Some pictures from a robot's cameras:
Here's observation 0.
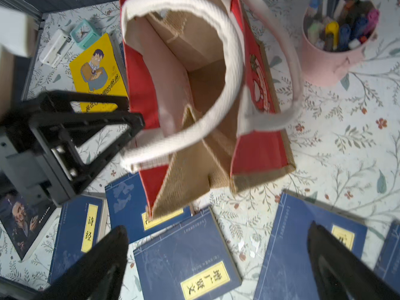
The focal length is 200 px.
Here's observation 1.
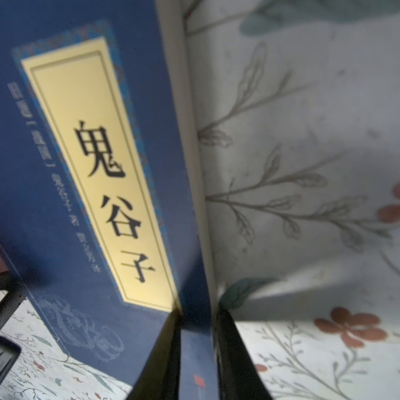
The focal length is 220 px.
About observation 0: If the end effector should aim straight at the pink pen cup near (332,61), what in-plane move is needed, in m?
right by 0.154 metres, then up by 0.033 metres
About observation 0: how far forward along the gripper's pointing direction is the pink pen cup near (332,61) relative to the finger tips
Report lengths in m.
approximately 0.231 metres
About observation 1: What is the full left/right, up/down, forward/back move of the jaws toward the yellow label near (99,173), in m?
left by 0.034 metres, then up by 0.061 metres, then forward by 0.006 metres
